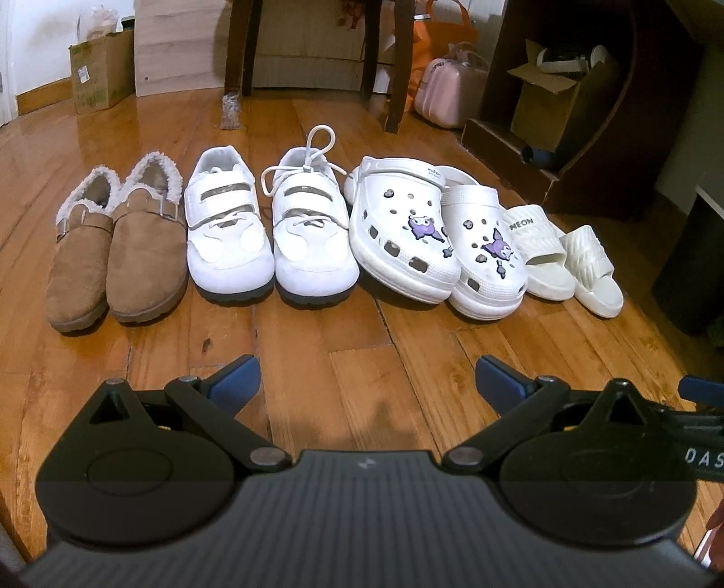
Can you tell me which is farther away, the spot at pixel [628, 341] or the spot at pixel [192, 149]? the spot at pixel [192, 149]
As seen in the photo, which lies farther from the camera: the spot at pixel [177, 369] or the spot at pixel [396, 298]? the spot at pixel [396, 298]
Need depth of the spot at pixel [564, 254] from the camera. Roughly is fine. 44 cm
